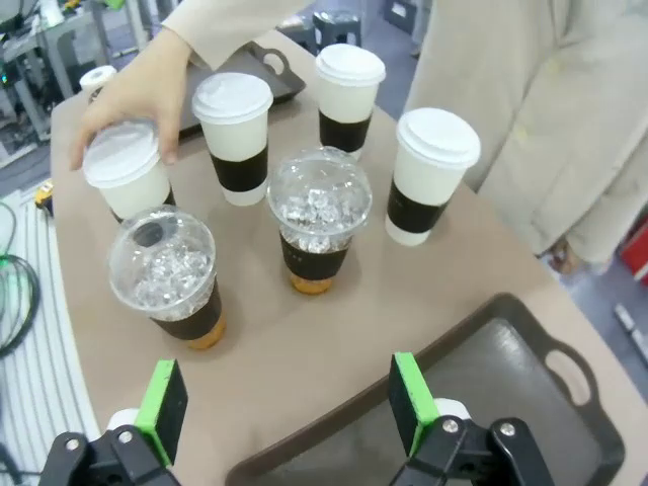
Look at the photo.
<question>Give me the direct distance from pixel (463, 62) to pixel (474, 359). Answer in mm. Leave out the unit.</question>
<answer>406</answer>
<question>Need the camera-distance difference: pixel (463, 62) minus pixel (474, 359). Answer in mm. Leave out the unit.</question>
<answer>76</answer>
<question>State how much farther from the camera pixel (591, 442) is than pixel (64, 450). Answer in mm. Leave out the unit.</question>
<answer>255</answer>
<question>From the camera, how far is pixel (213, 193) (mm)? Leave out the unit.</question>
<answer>502</answer>
